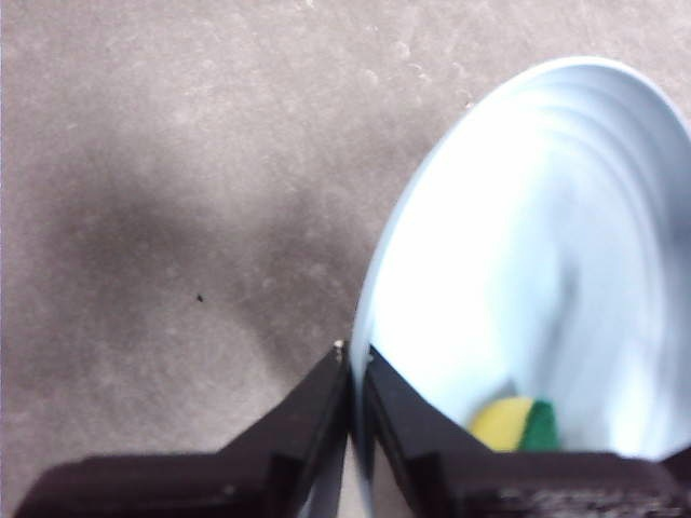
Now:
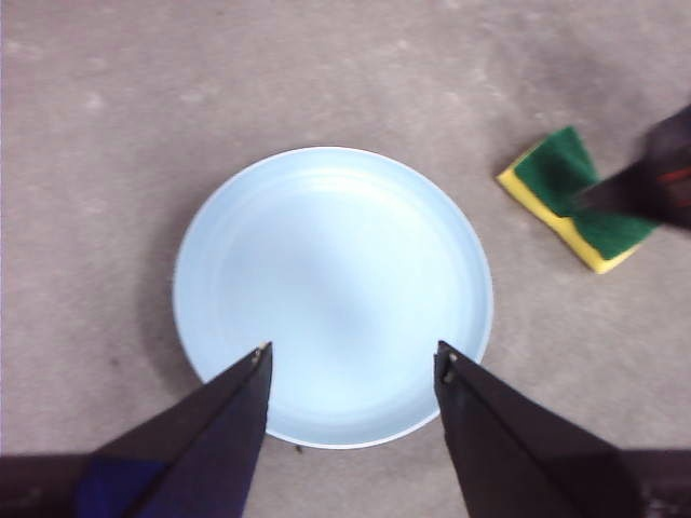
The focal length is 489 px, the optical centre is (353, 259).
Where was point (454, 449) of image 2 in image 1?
on the gripper
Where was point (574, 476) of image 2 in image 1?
on the gripper
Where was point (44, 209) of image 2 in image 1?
out of view
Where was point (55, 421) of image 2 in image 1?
out of view
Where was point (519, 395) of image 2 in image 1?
on the gripper
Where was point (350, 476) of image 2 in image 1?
out of view
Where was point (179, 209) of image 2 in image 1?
out of view
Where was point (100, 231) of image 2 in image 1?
out of view
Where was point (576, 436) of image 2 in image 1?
on the gripper
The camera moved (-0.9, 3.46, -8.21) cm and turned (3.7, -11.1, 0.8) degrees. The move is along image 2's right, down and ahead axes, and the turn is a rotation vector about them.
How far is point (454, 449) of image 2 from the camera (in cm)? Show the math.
Match in image 1: it moves with the camera, so can't triangulate
Depth by eye ≈ 11.5 cm
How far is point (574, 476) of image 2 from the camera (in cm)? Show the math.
Match in image 1: it moves with the camera, so can't triangulate
Depth by eye ≈ 6.5 cm
